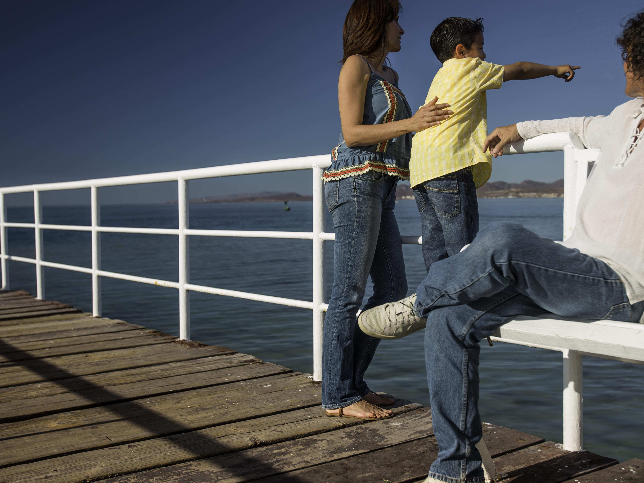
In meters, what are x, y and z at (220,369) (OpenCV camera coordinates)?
(-0.43, 0.54, 2.76)

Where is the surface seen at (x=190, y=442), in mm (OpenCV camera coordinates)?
(-375, 579, 1874)

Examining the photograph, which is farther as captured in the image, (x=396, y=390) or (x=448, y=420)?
(x=396, y=390)

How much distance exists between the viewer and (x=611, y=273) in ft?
4.05

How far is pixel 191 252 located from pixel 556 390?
20632 mm

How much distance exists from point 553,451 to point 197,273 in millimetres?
13860

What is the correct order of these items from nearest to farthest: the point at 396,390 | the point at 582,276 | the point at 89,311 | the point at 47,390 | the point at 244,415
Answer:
the point at 582,276, the point at 244,415, the point at 47,390, the point at 396,390, the point at 89,311

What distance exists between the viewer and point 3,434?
6.59ft

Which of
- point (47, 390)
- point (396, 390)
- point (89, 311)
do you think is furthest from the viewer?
point (89, 311)

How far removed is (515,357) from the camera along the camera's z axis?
586 cm

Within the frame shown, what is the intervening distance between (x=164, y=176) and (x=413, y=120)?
211 centimetres

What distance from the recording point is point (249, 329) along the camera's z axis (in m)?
7.68

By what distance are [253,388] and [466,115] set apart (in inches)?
52.3

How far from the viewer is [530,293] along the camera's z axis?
1.25 meters

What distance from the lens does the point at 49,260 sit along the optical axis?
26.7m

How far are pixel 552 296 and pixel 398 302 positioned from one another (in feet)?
1.16

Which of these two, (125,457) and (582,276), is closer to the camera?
(582,276)

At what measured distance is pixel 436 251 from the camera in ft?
5.94

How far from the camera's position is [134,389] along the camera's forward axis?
2.47m

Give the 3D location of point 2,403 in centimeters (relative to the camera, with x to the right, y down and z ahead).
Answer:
(-112, 57, 233)

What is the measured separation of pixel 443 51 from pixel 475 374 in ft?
3.18

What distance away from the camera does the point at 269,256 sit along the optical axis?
1841cm

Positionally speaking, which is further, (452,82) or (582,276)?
(452,82)
